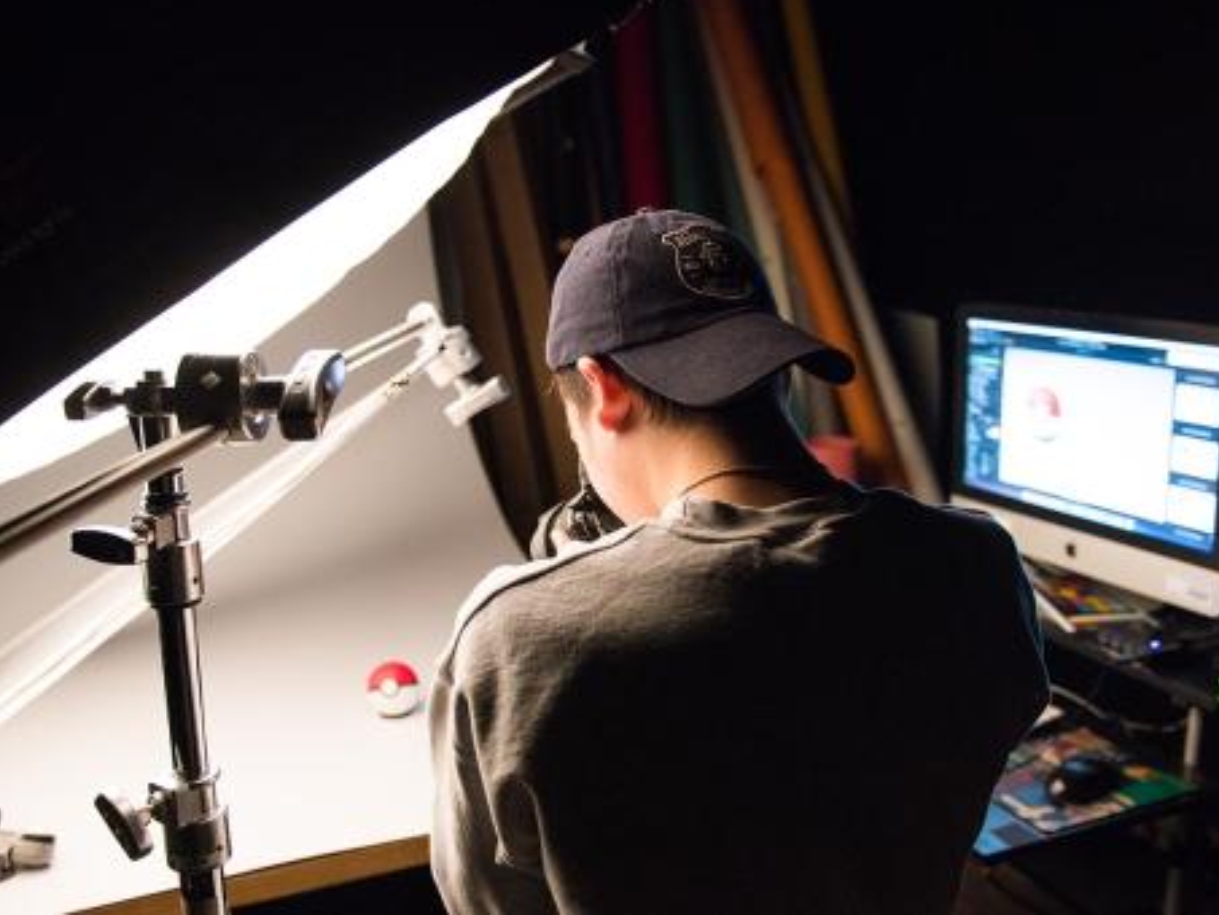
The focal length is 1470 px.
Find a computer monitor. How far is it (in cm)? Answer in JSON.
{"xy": [1104, 445], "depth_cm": 191.1}
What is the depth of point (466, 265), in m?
2.509
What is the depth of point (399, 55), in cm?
77.3
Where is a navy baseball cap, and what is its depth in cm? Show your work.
Pixel: (676, 310)
Endpoints: (558, 273), (854, 367)
Size in the image = sqrt((854 - 558)^2 + (367 - 273)^2) = 311 px
Physical size ≈ 25.5 cm
Depth = focal length * physical size / size in the image = 1470 * 25.5 / 311 = 120.5 cm
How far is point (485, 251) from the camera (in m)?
2.486
